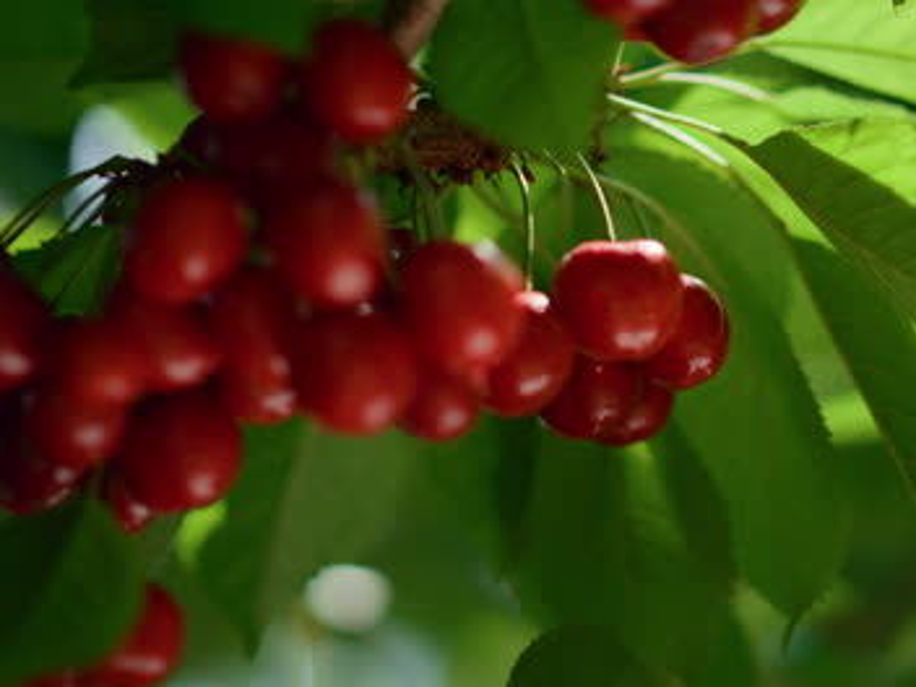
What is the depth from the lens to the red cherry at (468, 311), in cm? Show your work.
Edge pixels: (460, 242), (461, 377)
Physical span across the view ~ 2.2 cm
Span in the image = sqrt((461 - 460)**2 + (377 - 242)**2) = 135 px
Focal length ~ 5680 px
Distance from the camera = focal length * physical span / span in the image = 5680 * 2.2 / 135 = 92.6 cm
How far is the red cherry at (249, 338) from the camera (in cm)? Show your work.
Edge pixels: (249, 269), (258, 424)
Physical span across the view ~ 2.5 cm
Span in the image = sqrt((258 - 249)**2 + (424 - 269)**2) = 155 px
Distance from the camera = focal length * physical span / span in the image = 5680 * 2.5 / 155 = 91.6 cm
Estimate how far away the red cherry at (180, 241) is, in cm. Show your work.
Edge pixels: (182, 179), (182, 306)
Physical span across the view ~ 2.0 cm
Span in the image = 306 - 179 = 127 px
Distance from the camera = focal length * physical span / span in the image = 5680 * 2.0 / 127 = 89.4 cm
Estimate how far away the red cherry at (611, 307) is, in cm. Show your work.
Edge pixels: (553, 299), (683, 299)
Physical span across the view ~ 2.2 cm
Span in the image = 683 - 553 = 130 px
Distance from the camera = focal length * physical span / span in the image = 5680 * 2.2 / 130 = 96.1 cm
